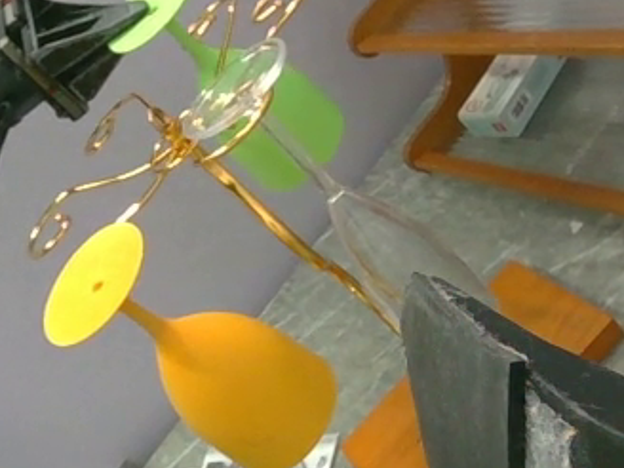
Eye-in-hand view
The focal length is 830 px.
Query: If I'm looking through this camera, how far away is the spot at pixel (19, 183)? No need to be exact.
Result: 82 cm
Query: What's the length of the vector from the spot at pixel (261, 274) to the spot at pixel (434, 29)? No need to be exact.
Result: 35 cm
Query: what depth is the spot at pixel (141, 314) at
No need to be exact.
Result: 44 cm
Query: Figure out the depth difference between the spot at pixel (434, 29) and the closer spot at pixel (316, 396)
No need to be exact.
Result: 25 cm
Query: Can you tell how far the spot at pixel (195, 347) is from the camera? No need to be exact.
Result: 46 cm
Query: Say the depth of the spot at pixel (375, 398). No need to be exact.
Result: 74 cm
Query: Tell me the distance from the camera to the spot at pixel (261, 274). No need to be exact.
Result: 96 cm
